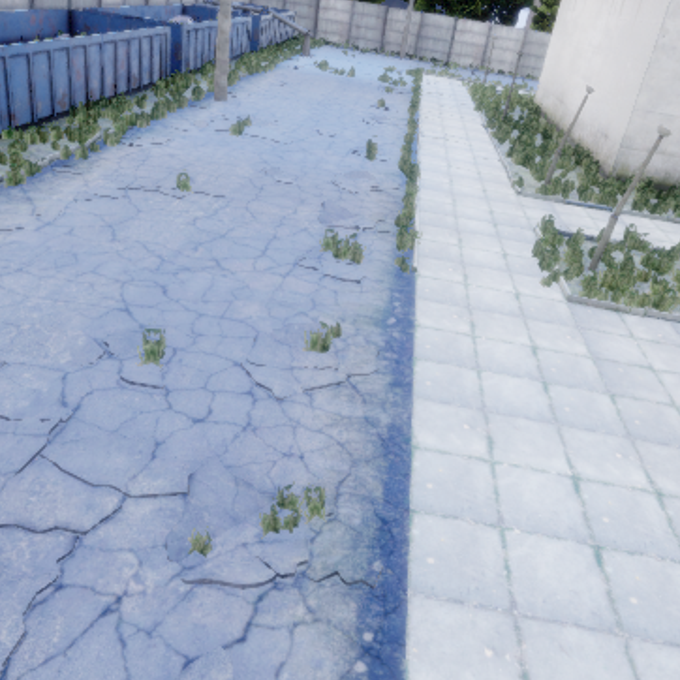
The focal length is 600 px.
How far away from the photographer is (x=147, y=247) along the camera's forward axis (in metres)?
11.2

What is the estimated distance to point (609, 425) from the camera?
8.48 meters

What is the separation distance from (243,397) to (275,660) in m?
3.36

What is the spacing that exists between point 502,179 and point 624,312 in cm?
871

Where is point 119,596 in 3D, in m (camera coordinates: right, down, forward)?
(-1.88, 2.14, 5.47)

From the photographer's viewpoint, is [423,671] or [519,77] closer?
[423,671]

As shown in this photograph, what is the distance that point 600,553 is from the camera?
6.57 metres

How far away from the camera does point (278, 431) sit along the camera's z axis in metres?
7.47

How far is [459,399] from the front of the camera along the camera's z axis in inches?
335

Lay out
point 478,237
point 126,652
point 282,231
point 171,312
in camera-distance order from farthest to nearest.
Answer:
point 478,237 → point 282,231 → point 171,312 → point 126,652

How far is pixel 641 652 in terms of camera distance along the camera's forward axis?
5.69 m

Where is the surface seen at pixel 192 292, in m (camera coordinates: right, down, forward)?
(-2.44, -0.84, 10.01)

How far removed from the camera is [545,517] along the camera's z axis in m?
6.89

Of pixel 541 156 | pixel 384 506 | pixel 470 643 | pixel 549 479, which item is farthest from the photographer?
pixel 541 156

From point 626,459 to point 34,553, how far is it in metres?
6.81

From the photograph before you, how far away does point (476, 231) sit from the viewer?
14390 millimetres

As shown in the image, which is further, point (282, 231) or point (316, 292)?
point (282, 231)

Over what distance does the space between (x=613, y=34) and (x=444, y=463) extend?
2221 centimetres

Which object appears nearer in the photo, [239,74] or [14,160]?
[14,160]

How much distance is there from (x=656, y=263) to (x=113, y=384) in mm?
12013

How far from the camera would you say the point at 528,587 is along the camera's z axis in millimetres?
6106

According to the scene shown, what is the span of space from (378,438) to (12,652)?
4145 mm

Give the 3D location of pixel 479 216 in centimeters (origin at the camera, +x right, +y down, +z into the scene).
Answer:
(368, -328, 1541)
